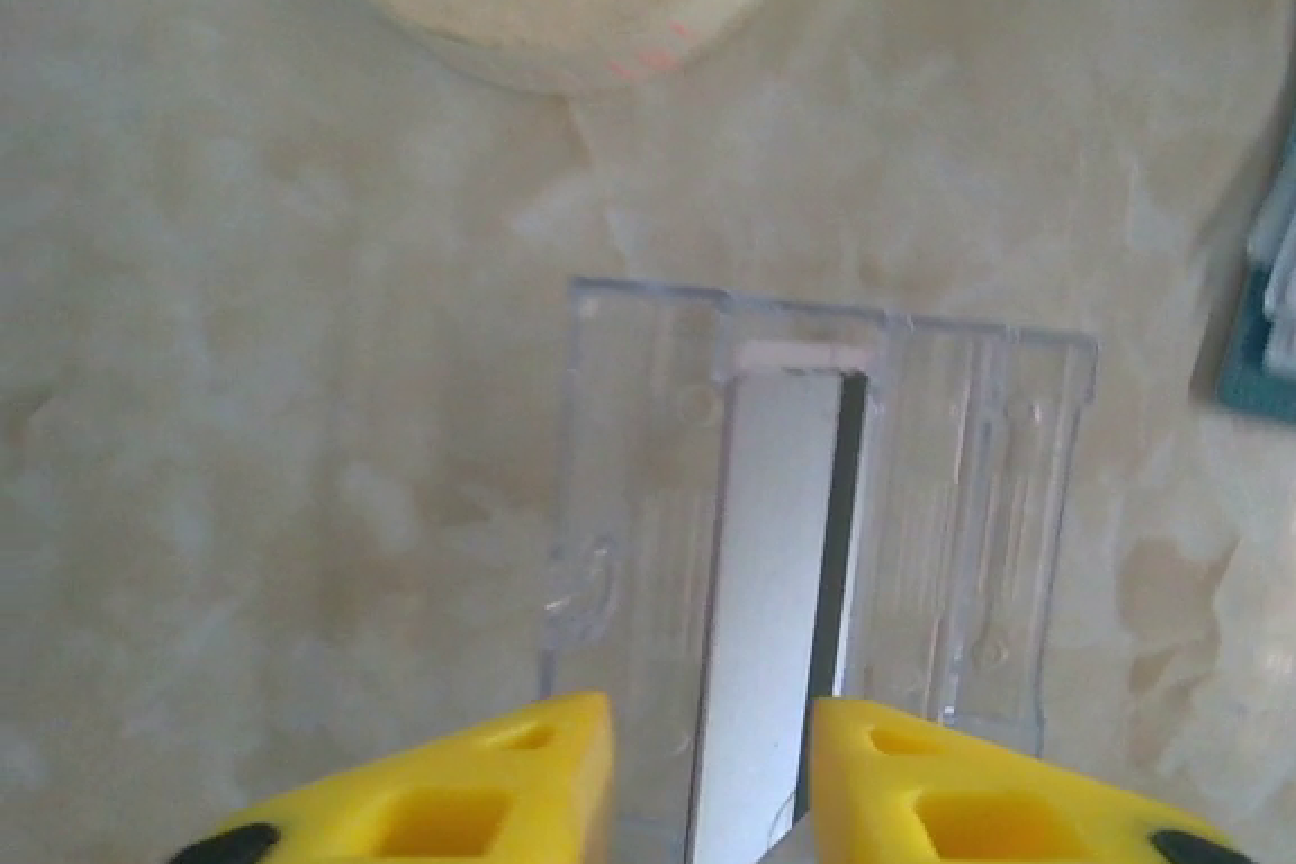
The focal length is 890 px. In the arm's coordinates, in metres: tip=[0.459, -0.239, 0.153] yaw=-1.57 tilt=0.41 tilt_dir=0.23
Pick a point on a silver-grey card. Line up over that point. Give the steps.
Silver-grey card: pixel (775, 592)
Where the gripper would land: (738, 631)
Offset right in the picture ≈ 0.006 m
Offset up in the picture ≈ 0.003 m
Picture right, in the arm's axes = (cos(yaw), sin(yaw)) = (cos(-1.57), sin(-1.57)) = (0.001, -1.000)
Picture up, in the arm's axes = (-sin(yaw), cos(yaw)) = (1.000, 0.001)
Move = offset right × picture right + offset up × picture up = 0.006 × (0.001, -1.000) + 0.003 × (1.000, 0.001) = (0.003, -0.006) m
New position = tip + move = (0.459, -0.239) + (0.003, -0.006) = (0.462, -0.245) m
Length of the move = √(0.003² + (-0.006)²) = 0.007 m
Lined up before moving (within 0.02 m)? 0.007 < 0.02, so yes
